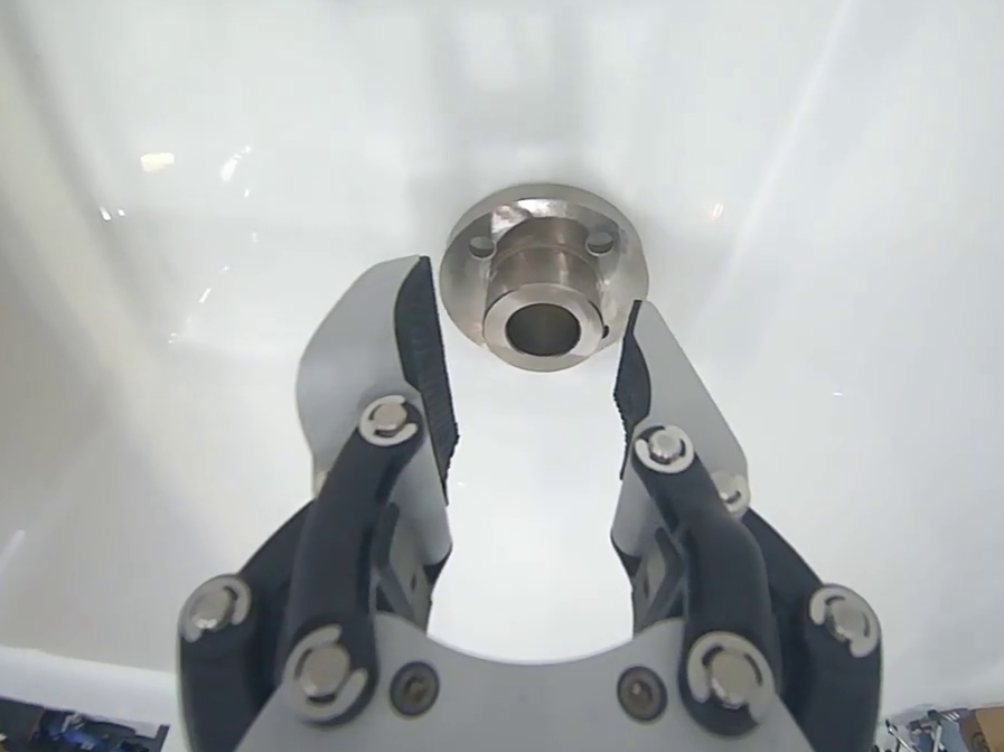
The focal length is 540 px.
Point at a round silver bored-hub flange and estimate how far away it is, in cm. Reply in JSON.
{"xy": [542, 266], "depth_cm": 12.2}
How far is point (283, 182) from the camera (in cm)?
13.2
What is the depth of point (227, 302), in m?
0.16
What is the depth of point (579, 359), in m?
0.13
